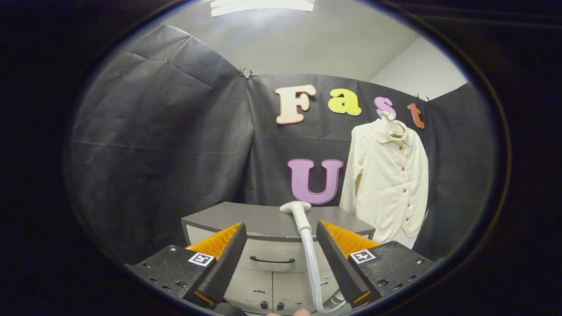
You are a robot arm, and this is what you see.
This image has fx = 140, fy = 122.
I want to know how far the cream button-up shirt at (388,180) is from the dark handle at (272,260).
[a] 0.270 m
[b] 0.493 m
[b]
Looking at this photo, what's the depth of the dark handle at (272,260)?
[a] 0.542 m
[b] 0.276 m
[b]
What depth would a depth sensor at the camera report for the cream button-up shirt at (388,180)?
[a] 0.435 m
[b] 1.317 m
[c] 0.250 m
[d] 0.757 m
[a]
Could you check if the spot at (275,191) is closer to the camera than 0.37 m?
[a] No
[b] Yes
[a]
